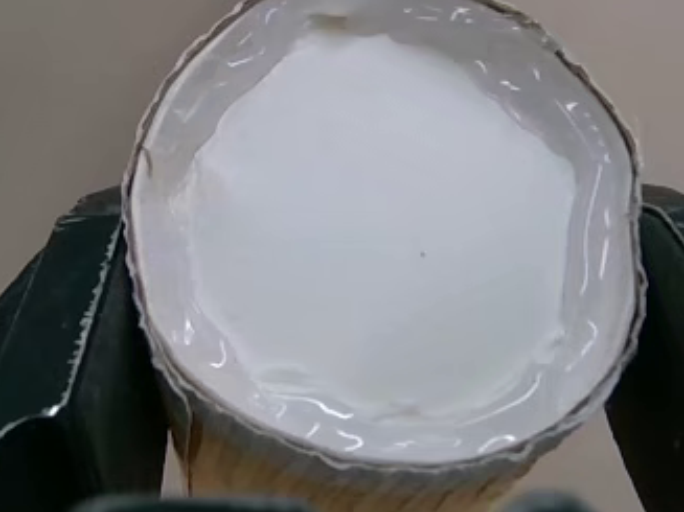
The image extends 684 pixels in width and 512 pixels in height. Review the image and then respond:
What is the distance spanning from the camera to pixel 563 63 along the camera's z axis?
0.292ft

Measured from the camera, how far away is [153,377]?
8.7 cm

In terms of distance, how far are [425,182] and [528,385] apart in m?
0.022

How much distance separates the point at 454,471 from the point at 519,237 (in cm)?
2.4

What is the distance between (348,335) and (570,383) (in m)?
0.020

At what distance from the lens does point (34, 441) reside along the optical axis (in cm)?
6.2

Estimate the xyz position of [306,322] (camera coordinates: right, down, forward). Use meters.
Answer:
(-0.003, 0.006, 0.077)

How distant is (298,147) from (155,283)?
0.020 m

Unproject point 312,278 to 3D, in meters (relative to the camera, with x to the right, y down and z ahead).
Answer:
(-0.003, 0.002, 0.079)

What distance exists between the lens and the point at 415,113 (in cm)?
8.7

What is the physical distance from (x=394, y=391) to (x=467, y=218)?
0.064 feet

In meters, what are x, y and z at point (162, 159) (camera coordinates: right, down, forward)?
(-0.018, -0.010, 0.082)

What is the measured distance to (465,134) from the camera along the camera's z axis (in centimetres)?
8.7

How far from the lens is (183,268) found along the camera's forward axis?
7.8 cm

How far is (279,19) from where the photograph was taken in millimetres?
88

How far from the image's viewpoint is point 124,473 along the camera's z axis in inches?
2.89

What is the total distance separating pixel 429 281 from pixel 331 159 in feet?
0.052

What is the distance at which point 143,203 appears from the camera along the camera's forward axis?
0.080 metres
